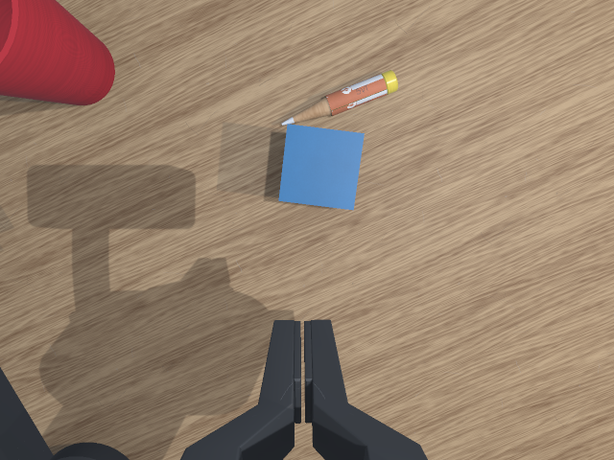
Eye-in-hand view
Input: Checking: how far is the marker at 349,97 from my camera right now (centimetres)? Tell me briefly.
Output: From the lens, the marker at 349,97 is about 27.4 cm away.
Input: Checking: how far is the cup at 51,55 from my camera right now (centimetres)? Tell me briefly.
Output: From the lens, the cup at 51,55 is about 21.0 cm away.
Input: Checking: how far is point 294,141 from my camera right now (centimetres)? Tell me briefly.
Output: From the lens, point 294,141 is about 24.6 cm away.
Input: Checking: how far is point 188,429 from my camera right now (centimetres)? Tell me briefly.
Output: From the lens, point 188,429 is about 32.9 cm away.
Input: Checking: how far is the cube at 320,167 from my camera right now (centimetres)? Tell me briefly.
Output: From the lens, the cube at 320,167 is about 24.8 cm away.
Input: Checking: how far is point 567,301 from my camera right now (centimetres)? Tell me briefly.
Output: From the lens, point 567,301 is about 31.0 cm away.
